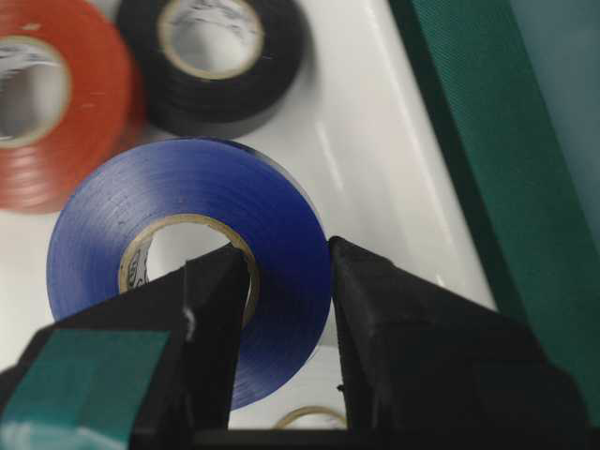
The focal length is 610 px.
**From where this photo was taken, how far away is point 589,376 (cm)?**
24.6 centimeters

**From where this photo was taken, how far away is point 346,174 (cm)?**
23.6 centimeters

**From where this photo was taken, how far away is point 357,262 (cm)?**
12.8 centimeters

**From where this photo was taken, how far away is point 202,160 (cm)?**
13.0 centimeters

